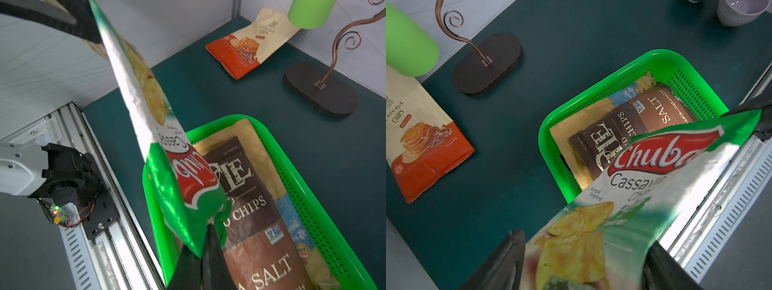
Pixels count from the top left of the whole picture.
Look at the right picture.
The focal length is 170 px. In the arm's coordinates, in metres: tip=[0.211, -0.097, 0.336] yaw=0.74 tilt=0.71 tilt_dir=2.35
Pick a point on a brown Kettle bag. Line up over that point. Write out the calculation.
Brown Kettle bag: pixel (628, 121)
Going straight down, the gripper lands at: (580, 240)
Error right in the picture ≈ 0.087 m
Error up in the picture ≈ 0.146 m
Picture right, in the arm's axes = (cos(yaw), sin(yaw)) = (cos(0.74), sin(0.74)) = (0.738, 0.674)
Picture up, in the arm's axes = (-sin(yaw), cos(yaw)) = (-0.674, 0.738)
Move = error right × picture right + error up × picture up = 0.087 × (0.738, 0.674) + 0.146 × (-0.674, 0.738) = (-0.034, 0.166) m
Target = tip + move = (0.211, -0.097) + (-0.034, 0.166) = (0.177, 0.069) m
Distance to move = √((-0.034)² + 0.166²) = 0.169 m
Lined up already (within 0.02 m)? 0.169 ≥ 0.02, so no
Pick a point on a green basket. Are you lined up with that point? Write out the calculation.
Green basket: pixel (546, 131)
Going straight down, the gripper lands at: (580, 240)
Error right in the picture ≈ -0.081 m
Error up in the picture ≈ 0.137 m
Picture right, in the arm's axes = (cos(yaw), sin(yaw)) = (cos(0.74), sin(0.74)) = (0.738, 0.674)
Picture up, in the arm's axes = (-sin(yaw), cos(yaw)) = (-0.674, 0.738)
Move = error right × picture right + error up × picture up = -0.081 × (0.738, 0.674) + 0.137 × (-0.674, 0.738) = (-0.152, 0.047) m
Target = tip + move = (0.211, -0.097) + (-0.152, 0.047) = (0.059, -0.050) m
Distance to move = √((-0.152)² + 0.047²) = 0.159 m
Lined up (within 0.02 m)? 0.159 ≥ 0.02, so no
